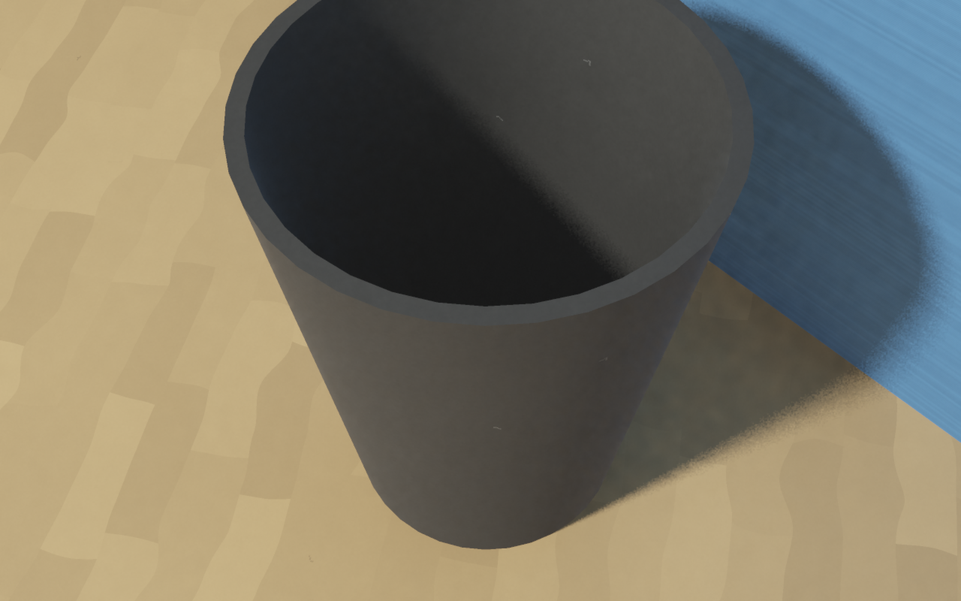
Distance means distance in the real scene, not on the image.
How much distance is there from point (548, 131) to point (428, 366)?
0.231 feet

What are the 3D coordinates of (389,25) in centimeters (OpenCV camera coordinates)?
(-1.5, -4.6, 19.5)

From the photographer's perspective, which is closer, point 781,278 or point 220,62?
point 781,278

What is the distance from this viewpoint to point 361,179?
0.696 feet

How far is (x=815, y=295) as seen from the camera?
252mm

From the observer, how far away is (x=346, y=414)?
0.656ft

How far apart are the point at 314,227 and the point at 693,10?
87 millimetres

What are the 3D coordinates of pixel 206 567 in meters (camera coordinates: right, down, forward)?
(-0.054, 0.053, 0.230)

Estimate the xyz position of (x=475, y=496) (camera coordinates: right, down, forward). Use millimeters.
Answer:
(-1, 34, 204)

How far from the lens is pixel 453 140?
218 mm

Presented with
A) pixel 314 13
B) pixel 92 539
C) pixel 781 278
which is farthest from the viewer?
pixel 781 278

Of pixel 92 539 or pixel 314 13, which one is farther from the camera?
pixel 92 539

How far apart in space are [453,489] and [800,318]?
100 millimetres

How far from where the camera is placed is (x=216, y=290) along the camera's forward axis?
269mm

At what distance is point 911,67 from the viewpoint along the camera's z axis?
0.648ft

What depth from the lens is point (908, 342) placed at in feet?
0.78

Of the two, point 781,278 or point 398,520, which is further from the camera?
point 781,278

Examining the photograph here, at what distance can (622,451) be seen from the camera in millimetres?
244

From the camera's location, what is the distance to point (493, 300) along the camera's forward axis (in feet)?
0.82

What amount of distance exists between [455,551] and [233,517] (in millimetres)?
45

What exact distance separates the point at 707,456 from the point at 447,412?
0.294ft

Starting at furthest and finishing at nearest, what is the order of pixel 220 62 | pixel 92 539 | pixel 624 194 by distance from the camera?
pixel 220 62 → pixel 92 539 → pixel 624 194
